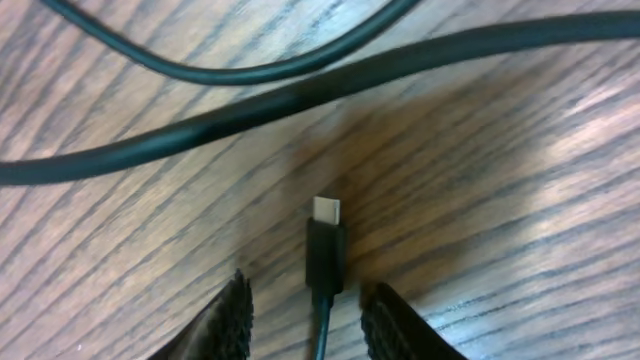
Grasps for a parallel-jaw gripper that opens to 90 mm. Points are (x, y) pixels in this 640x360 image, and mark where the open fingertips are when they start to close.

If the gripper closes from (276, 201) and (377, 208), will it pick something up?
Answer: No

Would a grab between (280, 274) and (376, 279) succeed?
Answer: Yes

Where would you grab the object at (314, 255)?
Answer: [[274, 259], [381, 269]]

